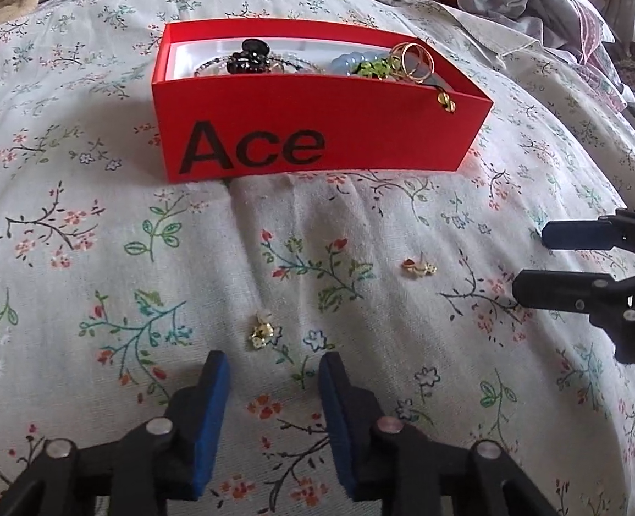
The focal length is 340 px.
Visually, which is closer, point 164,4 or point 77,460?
point 77,460

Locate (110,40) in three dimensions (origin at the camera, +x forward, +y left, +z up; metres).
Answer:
(0.263, 0.215, 0.246)

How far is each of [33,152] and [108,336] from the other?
146 mm

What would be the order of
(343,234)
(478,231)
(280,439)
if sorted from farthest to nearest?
(478,231) → (343,234) → (280,439)

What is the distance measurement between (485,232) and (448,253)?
38mm

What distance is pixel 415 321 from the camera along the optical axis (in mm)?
130

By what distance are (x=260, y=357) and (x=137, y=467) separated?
0.221 ft

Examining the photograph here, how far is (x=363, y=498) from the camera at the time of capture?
6.3 centimetres

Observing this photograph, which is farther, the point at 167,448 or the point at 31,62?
the point at 31,62

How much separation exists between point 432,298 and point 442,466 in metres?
0.081

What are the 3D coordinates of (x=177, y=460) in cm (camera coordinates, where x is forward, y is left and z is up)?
(6.2, 3.1, -4.6)

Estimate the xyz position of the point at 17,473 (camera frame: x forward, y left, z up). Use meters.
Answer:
(0.064, 0.103, -0.076)

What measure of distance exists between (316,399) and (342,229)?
0.074 meters

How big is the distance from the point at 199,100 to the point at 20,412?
0.144m

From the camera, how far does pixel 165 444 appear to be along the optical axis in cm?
6.3

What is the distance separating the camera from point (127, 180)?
0.496 ft

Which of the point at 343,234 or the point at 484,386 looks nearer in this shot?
the point at 484,386

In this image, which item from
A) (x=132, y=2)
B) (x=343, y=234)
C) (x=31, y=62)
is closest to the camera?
(x=343, y=234)

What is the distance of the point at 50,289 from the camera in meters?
0.108

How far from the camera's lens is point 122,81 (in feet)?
0.643

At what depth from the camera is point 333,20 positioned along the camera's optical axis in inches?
14.45

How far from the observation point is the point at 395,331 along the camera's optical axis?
0.419 ft

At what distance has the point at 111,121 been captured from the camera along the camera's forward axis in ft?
0.557
